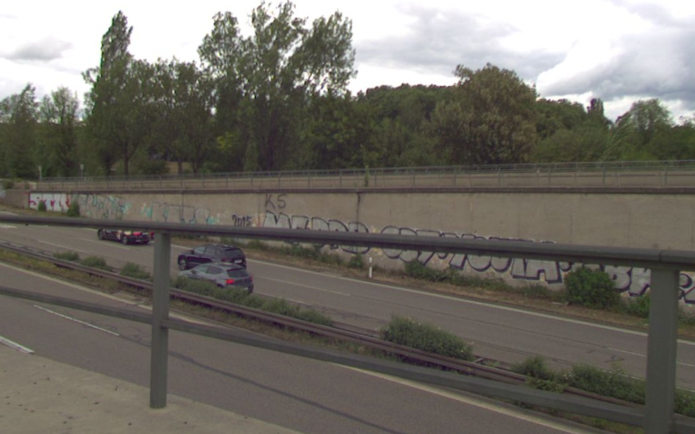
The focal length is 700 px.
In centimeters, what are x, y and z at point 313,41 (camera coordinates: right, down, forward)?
(-316, -1562, 6299)

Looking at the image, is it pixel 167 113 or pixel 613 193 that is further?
pixel 167 113

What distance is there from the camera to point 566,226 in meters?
34.3

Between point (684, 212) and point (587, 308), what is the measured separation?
5.73m

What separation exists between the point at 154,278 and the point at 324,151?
68.5ft

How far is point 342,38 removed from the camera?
212 feet

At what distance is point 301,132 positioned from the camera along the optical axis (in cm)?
6270

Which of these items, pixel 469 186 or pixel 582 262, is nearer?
pixel 582 262

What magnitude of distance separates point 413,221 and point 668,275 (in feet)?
41.5

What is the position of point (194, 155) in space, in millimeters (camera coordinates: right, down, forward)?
(-16731, -6503, 75110)

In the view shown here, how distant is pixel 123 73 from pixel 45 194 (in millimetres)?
14449

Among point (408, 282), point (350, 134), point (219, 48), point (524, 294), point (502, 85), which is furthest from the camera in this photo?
point (219, 48)

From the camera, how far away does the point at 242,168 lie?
2920 inches

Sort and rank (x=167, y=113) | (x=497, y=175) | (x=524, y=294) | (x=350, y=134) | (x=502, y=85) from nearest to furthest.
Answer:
(x=524, y=294) < (x=497, y=175) < (x=502, y=85) < (x=350, y=134) < (x=167, y=113)

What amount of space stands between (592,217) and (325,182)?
2178cm

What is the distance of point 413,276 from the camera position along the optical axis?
127 feet

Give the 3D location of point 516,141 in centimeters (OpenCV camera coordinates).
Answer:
(1047, -469, 4497)

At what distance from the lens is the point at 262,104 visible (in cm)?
6236

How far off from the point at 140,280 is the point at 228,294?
5710 mm

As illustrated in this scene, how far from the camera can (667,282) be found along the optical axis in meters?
32.0

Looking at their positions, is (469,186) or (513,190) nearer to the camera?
(513,190)

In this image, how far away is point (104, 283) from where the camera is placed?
3231cm

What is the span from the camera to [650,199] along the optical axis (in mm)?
32103
